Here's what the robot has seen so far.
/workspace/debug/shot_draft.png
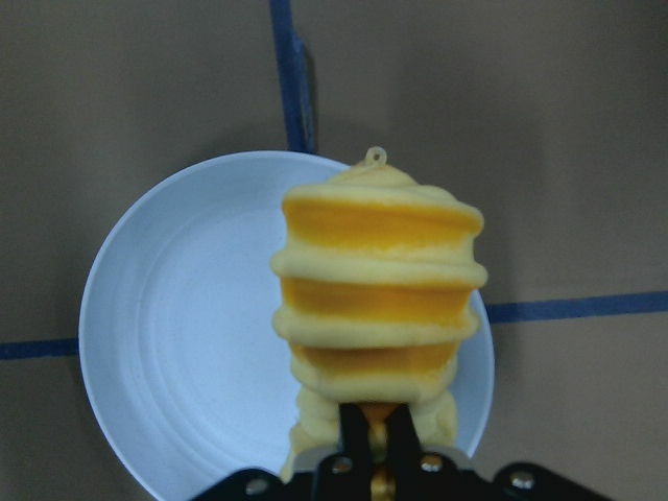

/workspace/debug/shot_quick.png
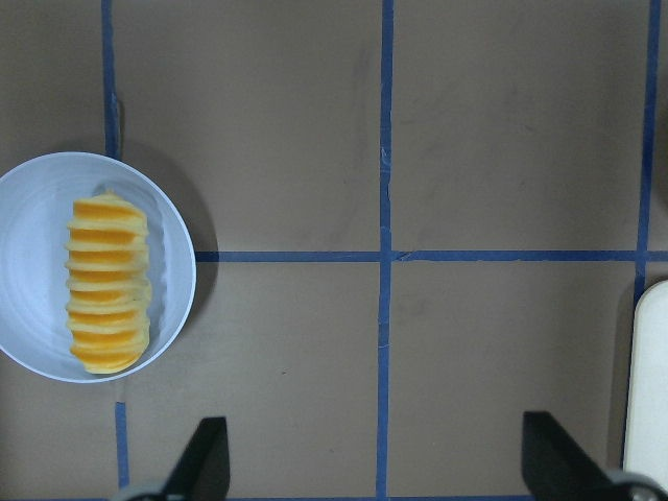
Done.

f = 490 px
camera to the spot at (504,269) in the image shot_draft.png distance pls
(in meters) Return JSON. {"answer_m": 0.238}
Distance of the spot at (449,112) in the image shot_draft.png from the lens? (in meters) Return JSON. {"answer_m": 0.230}
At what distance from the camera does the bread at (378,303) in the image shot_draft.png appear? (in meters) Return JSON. {"answer_m": 0.131}
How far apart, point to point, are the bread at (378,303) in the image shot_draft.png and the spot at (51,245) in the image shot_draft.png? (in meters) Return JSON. {"answer_m": 0.218}
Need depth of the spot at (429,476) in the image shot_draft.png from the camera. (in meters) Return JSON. {"answer_m": 0.109}
